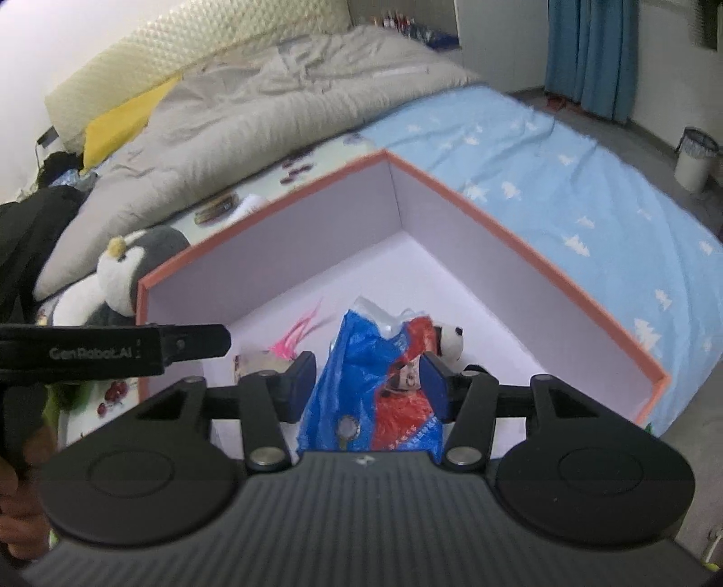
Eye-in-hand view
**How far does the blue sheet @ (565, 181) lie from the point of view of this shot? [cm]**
roughly 43.6 cm

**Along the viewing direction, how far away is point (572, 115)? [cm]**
roughly 163.2 cm

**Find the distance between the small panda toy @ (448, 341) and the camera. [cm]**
roughly 25.0 cm

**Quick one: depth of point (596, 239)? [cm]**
roughly 35.6 cm

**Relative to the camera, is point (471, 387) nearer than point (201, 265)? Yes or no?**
yes

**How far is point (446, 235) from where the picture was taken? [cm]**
roughly 32.6 cm

